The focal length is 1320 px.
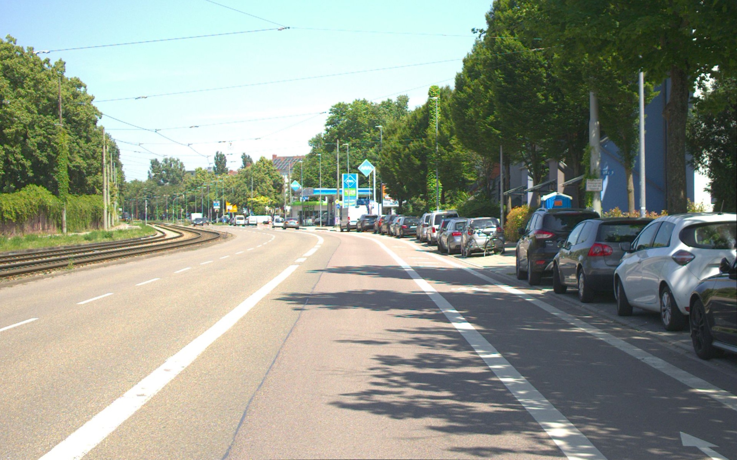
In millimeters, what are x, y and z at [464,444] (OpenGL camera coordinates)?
(665, -1473, -8883)

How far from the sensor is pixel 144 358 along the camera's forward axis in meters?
13.9

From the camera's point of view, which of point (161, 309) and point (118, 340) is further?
point (161, 309)

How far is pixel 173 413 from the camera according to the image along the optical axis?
394 inches

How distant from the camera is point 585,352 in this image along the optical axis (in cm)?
1535

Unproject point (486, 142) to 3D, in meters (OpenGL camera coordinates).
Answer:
(7.15, 4.91, -78.13)

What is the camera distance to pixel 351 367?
13.3 m

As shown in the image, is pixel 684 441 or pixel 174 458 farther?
pixel 684 441

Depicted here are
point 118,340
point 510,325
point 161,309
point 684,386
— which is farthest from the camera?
point 161,309

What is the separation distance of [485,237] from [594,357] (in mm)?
35422

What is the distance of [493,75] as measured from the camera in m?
69.0

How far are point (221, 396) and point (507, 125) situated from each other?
57.0 m

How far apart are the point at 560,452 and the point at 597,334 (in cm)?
913

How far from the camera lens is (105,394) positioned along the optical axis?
1104 centimetres

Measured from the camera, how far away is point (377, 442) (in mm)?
8953

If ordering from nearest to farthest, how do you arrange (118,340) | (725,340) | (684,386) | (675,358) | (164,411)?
1. (164,411)
2. (684,386)
3. (725,340)
4. (675,358)
5. (118,340)

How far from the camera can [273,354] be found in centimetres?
1435

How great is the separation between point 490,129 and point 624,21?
136ft

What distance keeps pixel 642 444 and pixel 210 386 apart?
4.08m

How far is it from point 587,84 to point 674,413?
37602 mm

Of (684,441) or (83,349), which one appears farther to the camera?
(83,349)

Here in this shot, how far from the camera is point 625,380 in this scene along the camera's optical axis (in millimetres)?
12871

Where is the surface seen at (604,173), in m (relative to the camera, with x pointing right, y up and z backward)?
(8.41, 1.82, -46.32)
